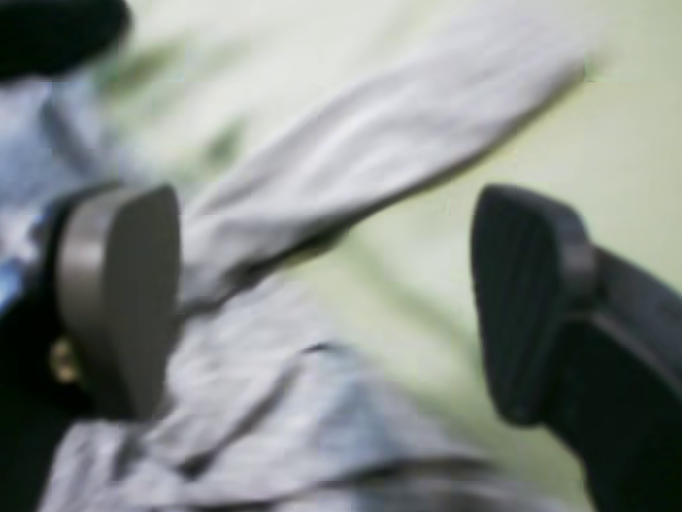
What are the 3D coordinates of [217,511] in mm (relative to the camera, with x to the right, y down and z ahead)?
(-42, 86, 190)

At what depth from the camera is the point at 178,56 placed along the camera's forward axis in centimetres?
31.4

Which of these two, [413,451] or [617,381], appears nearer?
[617,381]

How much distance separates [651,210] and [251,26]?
217mm

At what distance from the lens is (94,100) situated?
1.047 ft

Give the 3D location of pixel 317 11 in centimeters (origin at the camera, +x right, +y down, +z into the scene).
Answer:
(-1.3, -12.6, 29.5)

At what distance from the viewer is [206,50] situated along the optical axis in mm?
309

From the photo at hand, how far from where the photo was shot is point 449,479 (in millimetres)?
174

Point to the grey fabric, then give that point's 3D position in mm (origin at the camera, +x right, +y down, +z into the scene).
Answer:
(275, 442), at (-22, 63, 191)

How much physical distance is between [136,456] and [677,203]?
20.9 centimetres

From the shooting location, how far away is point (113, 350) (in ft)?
0.26

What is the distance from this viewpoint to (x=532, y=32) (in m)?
0.24

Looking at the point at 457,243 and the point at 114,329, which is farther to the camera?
the point at 457,243

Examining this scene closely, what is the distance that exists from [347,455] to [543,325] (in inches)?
4.68

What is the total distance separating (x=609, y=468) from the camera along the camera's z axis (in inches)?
2.89

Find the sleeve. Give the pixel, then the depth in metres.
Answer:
(381, 132), 0.252 metres

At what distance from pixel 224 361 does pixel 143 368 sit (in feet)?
0.41

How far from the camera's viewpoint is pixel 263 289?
22.9cm

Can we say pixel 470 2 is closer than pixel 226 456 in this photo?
No
